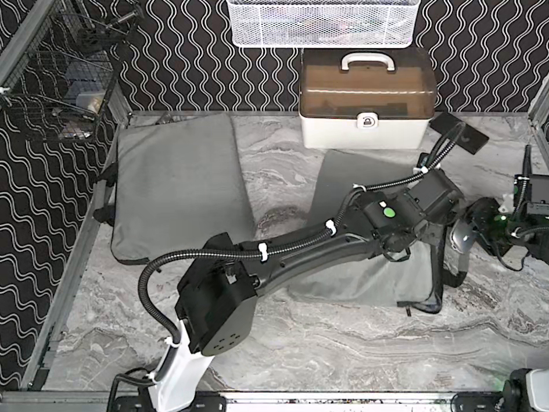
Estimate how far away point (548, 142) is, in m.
1.228
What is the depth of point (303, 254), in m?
0.517
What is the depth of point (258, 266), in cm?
49.3
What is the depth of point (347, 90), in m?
0.994
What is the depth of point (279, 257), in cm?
50.7
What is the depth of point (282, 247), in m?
0.502
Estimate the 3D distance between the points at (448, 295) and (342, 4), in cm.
63.1
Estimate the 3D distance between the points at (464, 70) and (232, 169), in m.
0.668
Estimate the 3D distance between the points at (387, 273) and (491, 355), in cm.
25.7
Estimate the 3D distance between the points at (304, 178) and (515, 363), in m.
0.589
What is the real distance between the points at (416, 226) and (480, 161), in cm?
57.3
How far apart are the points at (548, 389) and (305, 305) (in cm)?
44.0
